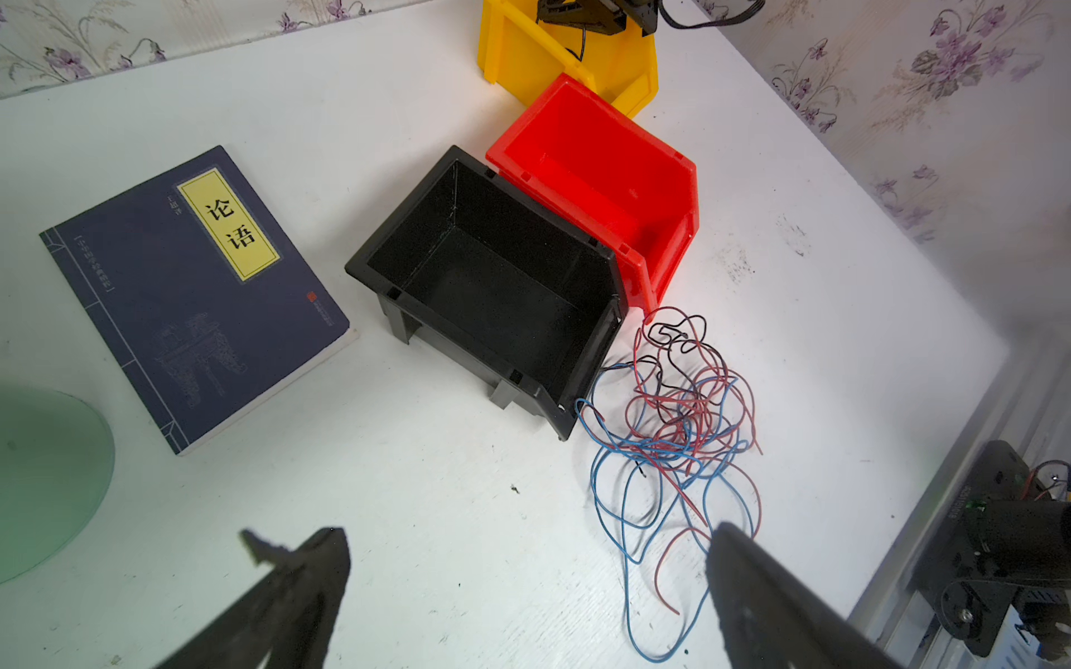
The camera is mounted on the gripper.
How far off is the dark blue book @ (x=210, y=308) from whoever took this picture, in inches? Its depth is about 10.5in.
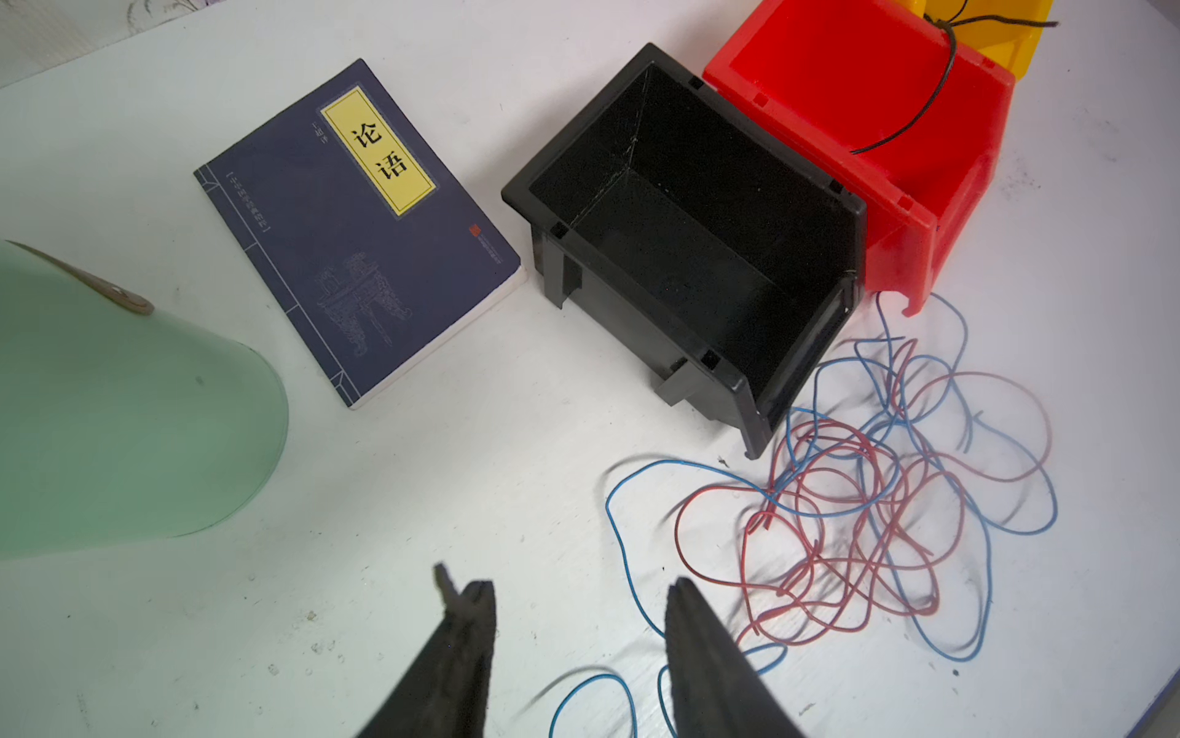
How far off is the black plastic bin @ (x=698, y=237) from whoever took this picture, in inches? Its depth is about 11.1in.
